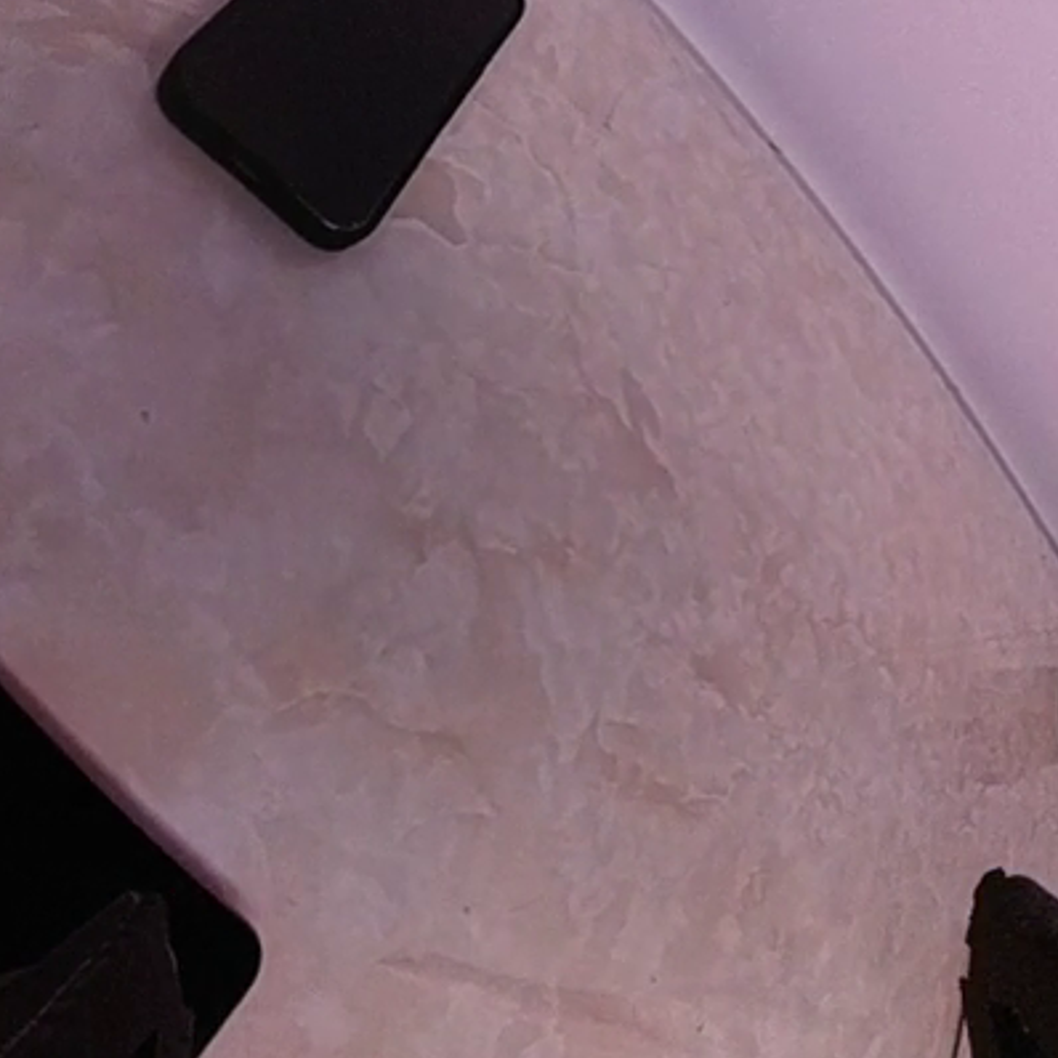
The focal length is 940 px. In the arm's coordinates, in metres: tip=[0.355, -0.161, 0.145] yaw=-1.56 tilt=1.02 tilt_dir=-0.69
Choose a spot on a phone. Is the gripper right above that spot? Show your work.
Phone: at (330, 73)
Where the gripper would land: (142, 835)
Gap right in the picture ≈ 0.033 m
Gap up in the picture ≈ 0.208 m
Picture right, in the arm's axes = (cos(yaw), sin(yaw)) = (cos(-1.56), sin(-1.56)) = (0.011, -1.000)
Picture up, in the arm's axes = (-sin(yaw), cos(yaw)) = (1.000, 0.011)
Move = gap right * picture right + gap up * picture up = 0.033 * (0.011, -1.000) + 0.208 * (1.000, 0.011) = (0.208, -0.031) m
Target = tip + move = (0.355, -0.161) + (0.208, -0.031) = (0.563, -0.192) m
Distance to move = sqrt(0.208^2 + (-0.031)^2) = 0.210 m
Lined up (within 0.02 m)? 0.210 >= 0.02, so no
